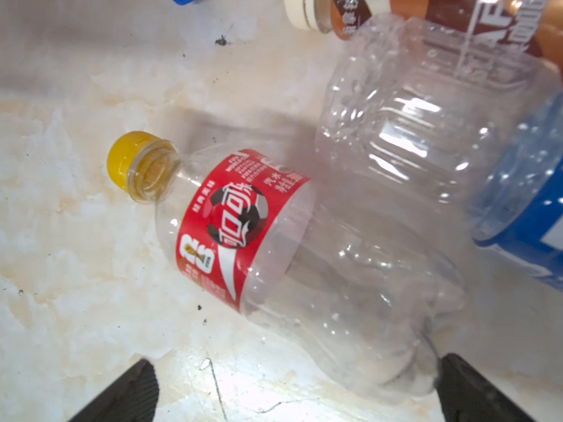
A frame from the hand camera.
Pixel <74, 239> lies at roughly 20.0 cm from the camera.
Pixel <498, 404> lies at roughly 6.8 cm from the camera.
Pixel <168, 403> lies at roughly 17.1 cm from the camera.
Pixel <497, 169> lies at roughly 8.4 cm from the camera.
